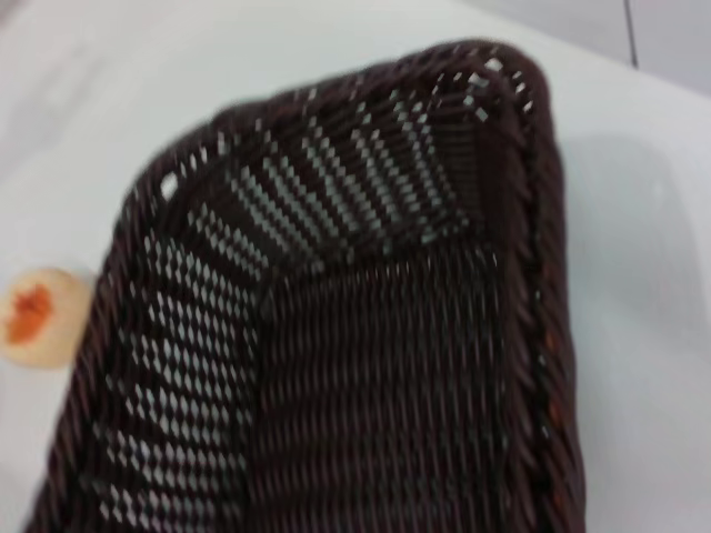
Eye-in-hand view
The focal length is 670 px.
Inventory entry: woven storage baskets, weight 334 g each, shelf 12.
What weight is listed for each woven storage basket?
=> 334 g
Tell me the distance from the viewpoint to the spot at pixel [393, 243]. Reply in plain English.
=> About 32.7 centimeters.
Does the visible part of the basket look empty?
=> Yes, it looks empty.
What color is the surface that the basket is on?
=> The surface is white.
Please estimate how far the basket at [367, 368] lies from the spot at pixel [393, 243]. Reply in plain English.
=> Close to 6.3 centimeters.
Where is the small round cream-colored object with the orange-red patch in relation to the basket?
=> Next to it, on the left
